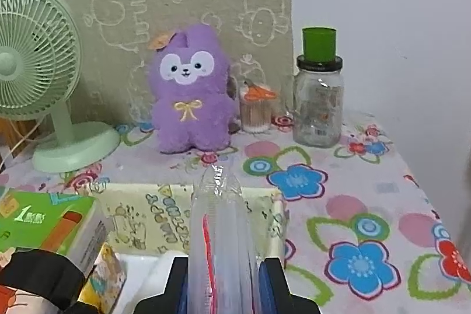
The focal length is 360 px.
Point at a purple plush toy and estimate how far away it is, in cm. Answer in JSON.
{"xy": [193, 109], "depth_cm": 56.5}
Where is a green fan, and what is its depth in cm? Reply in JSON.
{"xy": [18, 53], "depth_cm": 42.4}
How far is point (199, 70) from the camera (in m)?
0.571
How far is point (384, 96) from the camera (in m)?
0.666
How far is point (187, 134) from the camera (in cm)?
57.7
